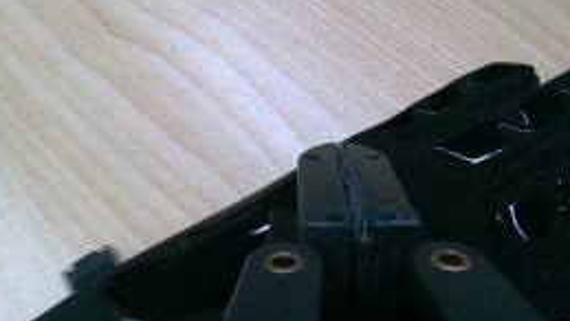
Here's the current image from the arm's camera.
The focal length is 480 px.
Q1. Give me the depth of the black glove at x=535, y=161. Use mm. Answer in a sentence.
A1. From the viewpoint of this photo, the black glove at x=535, y=161 is 131 millimetres away.

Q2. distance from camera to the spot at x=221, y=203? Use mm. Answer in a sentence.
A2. The spot at x=221, y=203 lies at roughly 146 millimetres from the camera.

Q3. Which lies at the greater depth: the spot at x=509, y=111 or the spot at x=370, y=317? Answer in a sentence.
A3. Given the spot at x=509, y=111 and the spot at x=370, y=317, the farther one from the lens is the spot at x=509, y=111.

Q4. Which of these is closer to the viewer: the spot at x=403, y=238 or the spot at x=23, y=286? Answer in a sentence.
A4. The spot at x=403, y=238 and the spot at x=23, y=286 differ in depth, and the closer of them is the spot at x=403, y=238.

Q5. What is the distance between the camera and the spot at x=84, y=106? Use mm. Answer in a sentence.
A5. Measured from the camera, the spot at x=84, y=106 is 161 millimetres away.

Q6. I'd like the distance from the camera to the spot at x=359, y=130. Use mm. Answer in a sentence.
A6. The estimated depth of the spot at x=359, y=130 from the camera is 155 millimetres.

